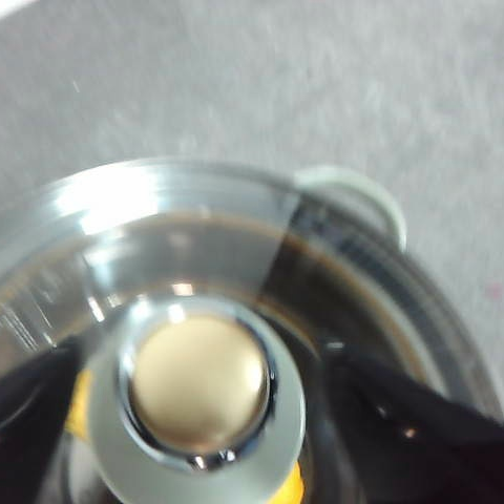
From the fingertips, the distance to the knob at (200,383) comes to 9 mm.
